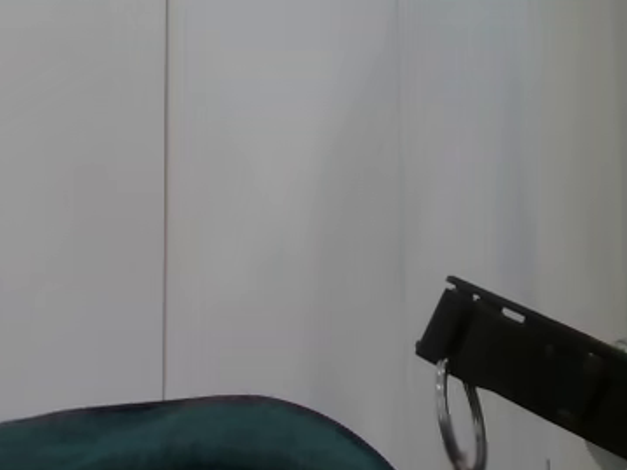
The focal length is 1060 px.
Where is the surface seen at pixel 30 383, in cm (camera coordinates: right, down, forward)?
(-17.2, 9.1, 63.6)

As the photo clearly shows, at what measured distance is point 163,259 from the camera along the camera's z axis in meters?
0.755

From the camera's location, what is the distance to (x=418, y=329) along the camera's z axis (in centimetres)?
108.2

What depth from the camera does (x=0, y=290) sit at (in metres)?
0.623

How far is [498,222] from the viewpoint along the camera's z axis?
50.60 inches

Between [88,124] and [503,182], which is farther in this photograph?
[503,182]

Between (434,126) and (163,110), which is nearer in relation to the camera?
(163,110)

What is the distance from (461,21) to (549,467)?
1.815ft

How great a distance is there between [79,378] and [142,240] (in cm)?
11.5

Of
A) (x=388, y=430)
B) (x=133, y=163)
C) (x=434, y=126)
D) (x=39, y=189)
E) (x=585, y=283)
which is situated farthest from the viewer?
(x=585, y=283)

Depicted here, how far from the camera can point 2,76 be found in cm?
64.1

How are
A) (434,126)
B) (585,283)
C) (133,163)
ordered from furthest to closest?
1. (585,283)
2. (434,126)
3. (133,163)

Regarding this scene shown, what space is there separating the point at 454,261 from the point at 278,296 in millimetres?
349

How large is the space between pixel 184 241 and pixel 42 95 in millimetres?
163

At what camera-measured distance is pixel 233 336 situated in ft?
2.683

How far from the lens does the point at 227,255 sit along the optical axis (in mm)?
822

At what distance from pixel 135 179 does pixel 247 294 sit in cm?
15.2

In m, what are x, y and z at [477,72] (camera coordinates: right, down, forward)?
(0.190, -0.190, 1.277)

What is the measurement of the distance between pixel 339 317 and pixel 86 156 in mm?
335

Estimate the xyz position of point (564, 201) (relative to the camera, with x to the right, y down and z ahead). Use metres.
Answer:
(0.339, -0.045, 1.497)

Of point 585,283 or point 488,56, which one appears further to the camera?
point 585,283

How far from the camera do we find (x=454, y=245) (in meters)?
1.177

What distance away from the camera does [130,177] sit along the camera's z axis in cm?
73.3
